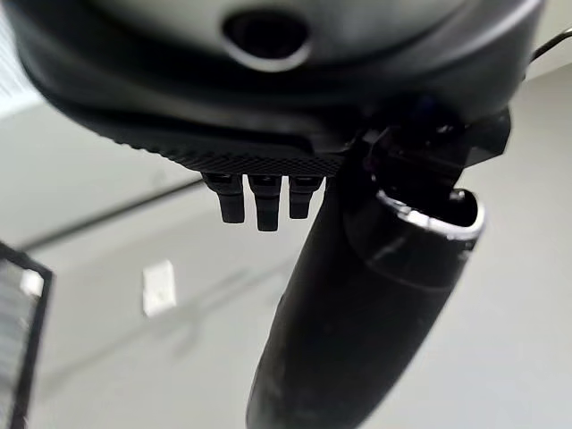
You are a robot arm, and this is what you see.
what depth is the spot at <391, 206> at
Reply in plain English.
=> Roughly 65 mm.
depth of the spot at <350, 373>
Reply in plain English.
=> Close to 84 mm.
Depth check: which is nearer the camera, the spot at <70, 99> or the spot at <326, 415>? Reply in plain English.
=> The spot at <70, 99> is nearer the lens.
